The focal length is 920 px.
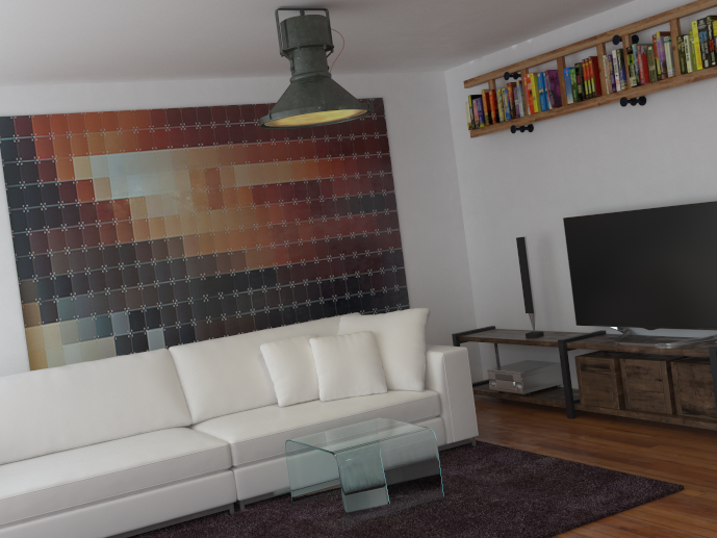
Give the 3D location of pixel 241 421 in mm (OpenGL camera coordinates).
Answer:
(-632, -827, -4995)

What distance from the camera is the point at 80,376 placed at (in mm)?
4982

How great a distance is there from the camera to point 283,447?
190 inches

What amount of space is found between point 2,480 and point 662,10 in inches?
171

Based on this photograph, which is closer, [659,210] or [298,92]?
[298,92]

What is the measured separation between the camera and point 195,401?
17.0ft

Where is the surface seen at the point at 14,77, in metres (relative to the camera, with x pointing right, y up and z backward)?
(-2.02, 1.12, -5.32)

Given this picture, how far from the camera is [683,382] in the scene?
522cm

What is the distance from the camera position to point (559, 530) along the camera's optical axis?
12.7 ft

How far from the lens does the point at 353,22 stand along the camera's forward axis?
16.7 feet

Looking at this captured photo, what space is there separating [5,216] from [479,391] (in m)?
3.48

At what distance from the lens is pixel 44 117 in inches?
222

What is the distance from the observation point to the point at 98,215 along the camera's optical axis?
228 inches

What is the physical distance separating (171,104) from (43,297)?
1509 mm

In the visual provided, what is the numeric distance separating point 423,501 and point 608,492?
0.86 metres

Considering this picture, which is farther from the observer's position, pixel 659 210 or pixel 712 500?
pixel 659 210

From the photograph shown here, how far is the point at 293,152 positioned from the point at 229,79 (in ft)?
2.21

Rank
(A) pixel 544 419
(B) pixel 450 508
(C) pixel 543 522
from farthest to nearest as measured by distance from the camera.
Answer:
1. (A) pixel 544 419
2. (B) pixel 450 508
3. (C) pixel 543 522

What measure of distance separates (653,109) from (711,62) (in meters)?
0.62

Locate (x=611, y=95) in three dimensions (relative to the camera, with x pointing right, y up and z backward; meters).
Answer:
(1.52, 1.04, -5.56)

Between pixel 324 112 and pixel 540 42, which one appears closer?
pixel 324 112

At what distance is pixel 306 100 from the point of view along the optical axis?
4.40 metres

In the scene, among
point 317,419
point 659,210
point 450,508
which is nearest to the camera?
point 450,508
